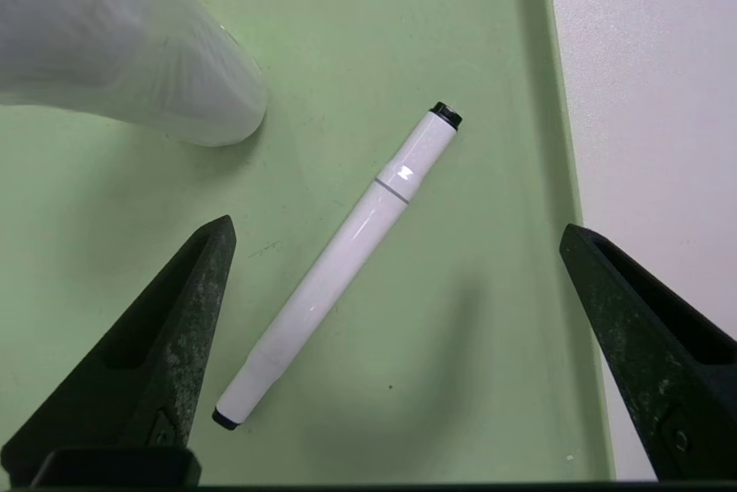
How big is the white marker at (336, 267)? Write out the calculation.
True size ≈ 15.2 cm
Opposite edges: (223, 426), (450, 109)
Size in pixels = sqrt((450 - 223)^2 + (426 - 109)^2) = 390 px
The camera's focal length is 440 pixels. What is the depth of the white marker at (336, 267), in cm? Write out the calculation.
Depth = focal length * true size / size in pixels = 440 * 15.2 / 390 = 17.1 cm
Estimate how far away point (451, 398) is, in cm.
19.3
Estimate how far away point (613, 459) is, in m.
0.19
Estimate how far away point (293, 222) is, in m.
0.18
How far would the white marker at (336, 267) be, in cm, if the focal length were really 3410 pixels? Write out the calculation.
Depth = focal length * true size / size in pixels = 3410 * 15.2 / 390 = 132.9 cm
